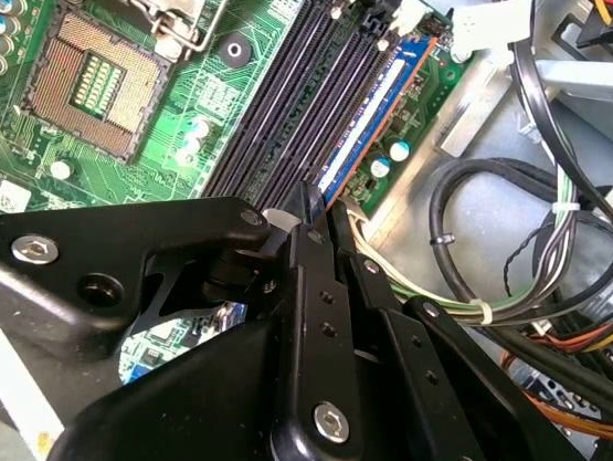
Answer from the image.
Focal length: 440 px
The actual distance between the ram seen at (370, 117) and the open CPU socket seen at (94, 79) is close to 10.3 cm.
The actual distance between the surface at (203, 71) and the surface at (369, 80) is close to 6.2 cm.
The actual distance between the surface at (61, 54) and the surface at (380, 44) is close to 11.4 cm.
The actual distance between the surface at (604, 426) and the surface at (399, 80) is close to 16.3 cm.
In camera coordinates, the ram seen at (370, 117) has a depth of 16.6 cm.
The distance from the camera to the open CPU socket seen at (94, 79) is 15.6 cm.
